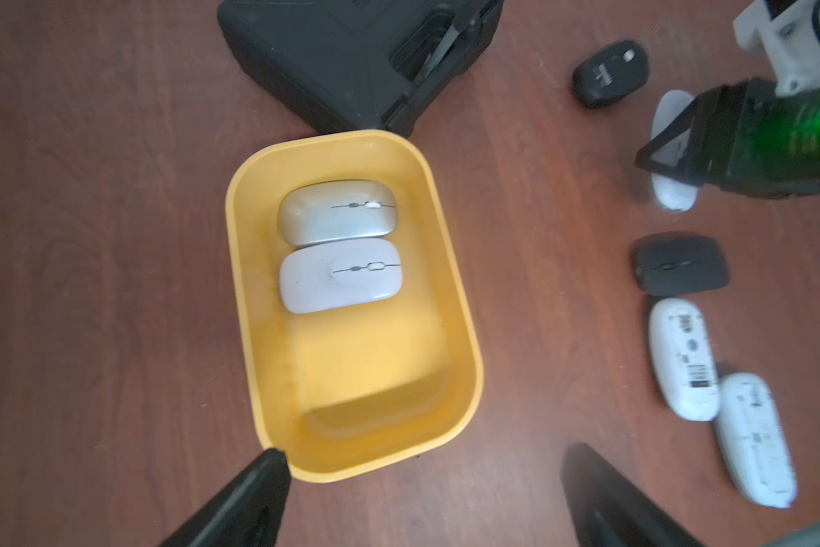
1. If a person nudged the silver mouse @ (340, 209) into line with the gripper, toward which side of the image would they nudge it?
Right.
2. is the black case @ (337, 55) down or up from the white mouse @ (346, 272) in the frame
Up.
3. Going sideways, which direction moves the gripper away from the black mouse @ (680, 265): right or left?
Left.
